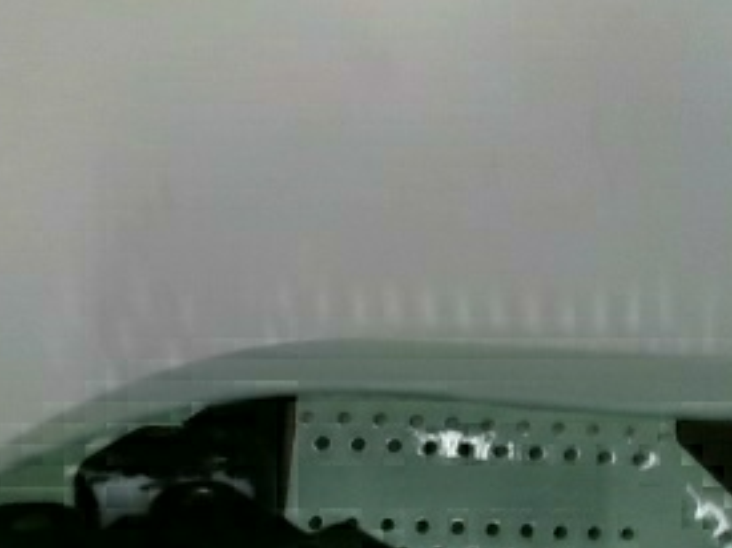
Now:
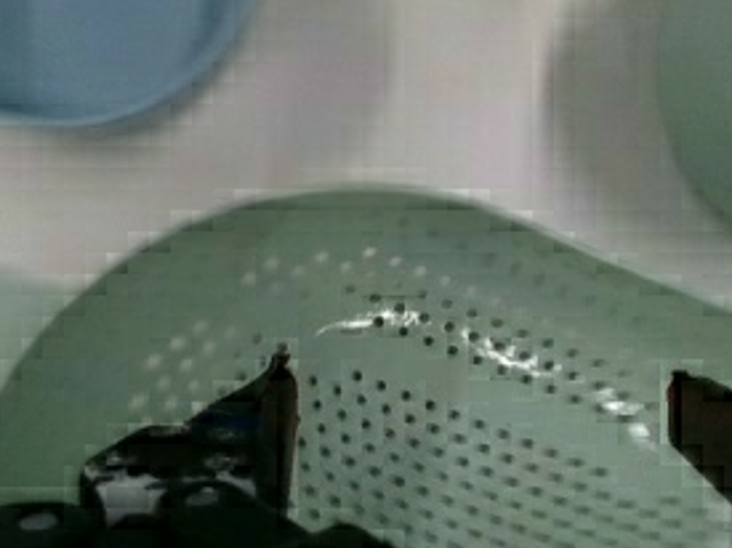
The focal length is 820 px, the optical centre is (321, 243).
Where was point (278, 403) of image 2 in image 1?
on the gripper
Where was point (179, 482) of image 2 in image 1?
on the gripper
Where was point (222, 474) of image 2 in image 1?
on the gripper
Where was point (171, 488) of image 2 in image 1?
on the gripper
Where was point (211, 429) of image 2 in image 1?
on the gripper
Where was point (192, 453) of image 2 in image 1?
on the gripper
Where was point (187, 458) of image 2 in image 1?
on the gripper
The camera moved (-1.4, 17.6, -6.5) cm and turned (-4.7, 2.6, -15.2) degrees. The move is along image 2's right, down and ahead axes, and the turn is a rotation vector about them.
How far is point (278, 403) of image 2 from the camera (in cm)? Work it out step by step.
In image 1: it moves with the camera, so can't triangulate
Depth by eye ≈ 14.2 cm
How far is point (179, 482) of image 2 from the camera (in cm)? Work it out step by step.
In image 1: it moves with the camera, so can't triangulate
Depth by eye ≈ 11.0 cm
